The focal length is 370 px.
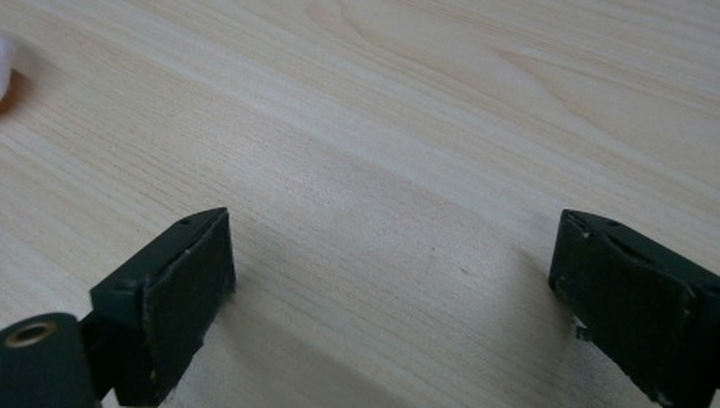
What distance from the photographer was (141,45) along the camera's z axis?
0.476 feet

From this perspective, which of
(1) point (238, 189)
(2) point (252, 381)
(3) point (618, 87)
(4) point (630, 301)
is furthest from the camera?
(3) point (618, 87)

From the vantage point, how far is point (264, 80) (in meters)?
0.136

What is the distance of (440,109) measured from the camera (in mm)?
130

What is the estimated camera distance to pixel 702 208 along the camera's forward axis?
0.372 feet

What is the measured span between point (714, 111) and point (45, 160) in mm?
230

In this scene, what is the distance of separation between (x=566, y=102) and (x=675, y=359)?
0.099 m

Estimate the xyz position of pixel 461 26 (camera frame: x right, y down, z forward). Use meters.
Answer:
(0.042, -0.073, 0.150)

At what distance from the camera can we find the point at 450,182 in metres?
0.117

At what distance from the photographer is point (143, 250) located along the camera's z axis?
0.065 m

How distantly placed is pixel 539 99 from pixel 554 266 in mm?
66

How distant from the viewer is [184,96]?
0.435 feet

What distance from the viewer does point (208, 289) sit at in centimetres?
7.4

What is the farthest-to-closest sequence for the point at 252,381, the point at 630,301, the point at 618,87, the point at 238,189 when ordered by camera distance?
1. the point at 618,87
2. the point at 238,189
3. the point at 252,381
4. the point at 630,301

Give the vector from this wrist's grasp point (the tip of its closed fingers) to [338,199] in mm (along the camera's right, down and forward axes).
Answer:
(-15, -8, 1)

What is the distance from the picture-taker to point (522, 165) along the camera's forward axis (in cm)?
12.0

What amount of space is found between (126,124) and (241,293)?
7.5 centimetres

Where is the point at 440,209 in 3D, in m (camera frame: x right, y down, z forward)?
(0.025, 0.002, 0.113)

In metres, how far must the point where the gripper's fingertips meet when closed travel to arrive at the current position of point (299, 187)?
0.030

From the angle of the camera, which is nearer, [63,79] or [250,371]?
[250,371]

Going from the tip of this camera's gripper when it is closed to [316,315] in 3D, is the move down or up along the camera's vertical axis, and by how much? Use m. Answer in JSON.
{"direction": "down", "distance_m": 0.023}

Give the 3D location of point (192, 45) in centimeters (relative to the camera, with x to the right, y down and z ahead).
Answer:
(-6.6, -6.3, 14.5)

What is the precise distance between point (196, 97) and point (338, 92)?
5.1 cm

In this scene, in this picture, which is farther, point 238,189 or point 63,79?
point 63,79

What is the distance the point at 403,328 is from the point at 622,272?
0.051 meters

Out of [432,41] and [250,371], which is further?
[432,41]

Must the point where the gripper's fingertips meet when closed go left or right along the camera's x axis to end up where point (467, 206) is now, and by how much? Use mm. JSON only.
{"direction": "right", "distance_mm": 24}
